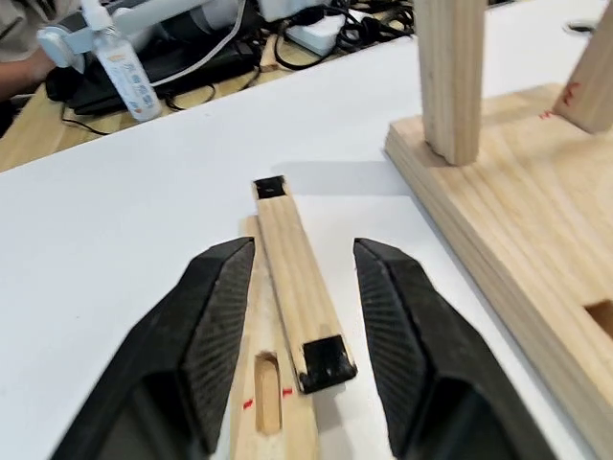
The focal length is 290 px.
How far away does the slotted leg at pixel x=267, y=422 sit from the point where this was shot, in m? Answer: Depth: 0.120 meters.
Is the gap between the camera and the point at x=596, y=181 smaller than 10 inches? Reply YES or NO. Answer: YES
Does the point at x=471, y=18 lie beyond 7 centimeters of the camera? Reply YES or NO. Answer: YES
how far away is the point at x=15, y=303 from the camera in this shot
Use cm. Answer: It's roughly 20.8 centimeters from the lens.
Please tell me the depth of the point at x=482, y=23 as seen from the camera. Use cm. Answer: Roughly 13.4 centimeters.
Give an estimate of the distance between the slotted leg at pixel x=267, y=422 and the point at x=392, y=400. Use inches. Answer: Roughly 2.9 inches.
